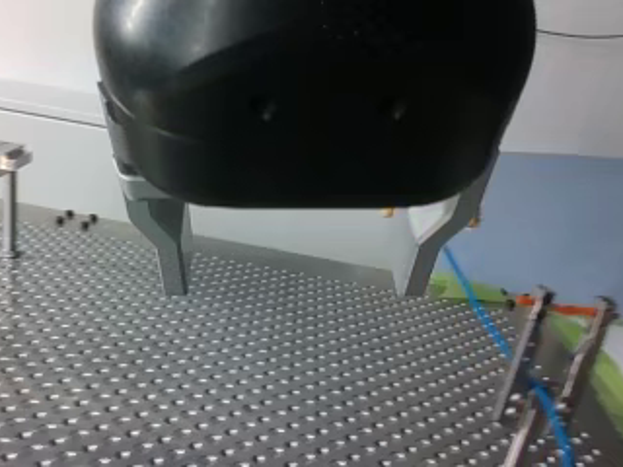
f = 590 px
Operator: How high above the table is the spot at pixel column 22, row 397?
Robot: approx. 0.000 m
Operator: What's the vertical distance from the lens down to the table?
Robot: approx. 0.246 m
